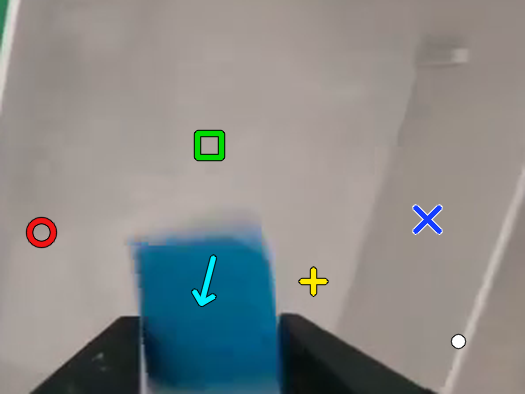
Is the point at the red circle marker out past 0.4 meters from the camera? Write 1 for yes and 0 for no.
0
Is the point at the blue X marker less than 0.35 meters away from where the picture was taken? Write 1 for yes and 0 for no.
1
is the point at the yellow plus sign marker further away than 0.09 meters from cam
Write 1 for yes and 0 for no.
1
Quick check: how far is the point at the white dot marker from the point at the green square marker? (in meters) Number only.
0.094
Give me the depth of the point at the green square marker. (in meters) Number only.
0.191
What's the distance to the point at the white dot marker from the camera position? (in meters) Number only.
0.165
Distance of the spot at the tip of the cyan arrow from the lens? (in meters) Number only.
0.094
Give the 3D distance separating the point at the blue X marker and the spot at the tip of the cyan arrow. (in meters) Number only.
0.113
